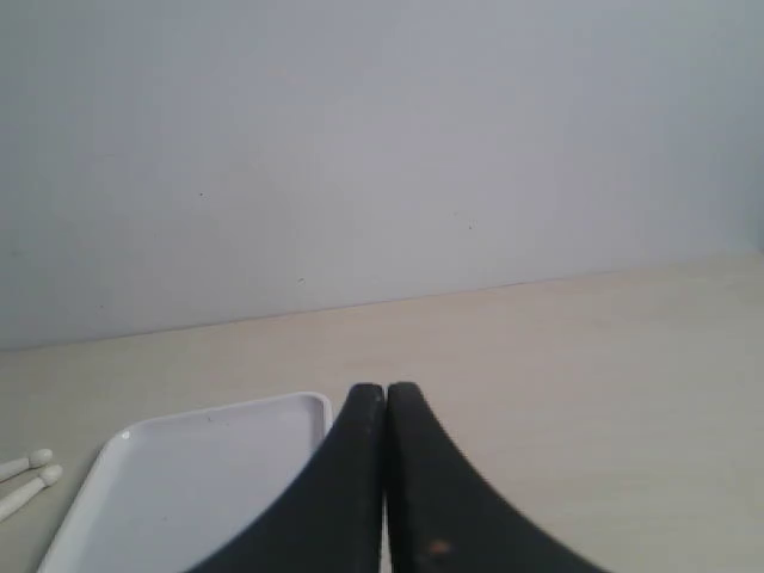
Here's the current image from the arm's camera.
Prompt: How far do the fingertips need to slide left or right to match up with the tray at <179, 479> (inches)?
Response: left: 6.0

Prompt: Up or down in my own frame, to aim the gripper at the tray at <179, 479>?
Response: down

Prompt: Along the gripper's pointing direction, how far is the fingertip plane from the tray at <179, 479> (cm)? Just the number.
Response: 26.8

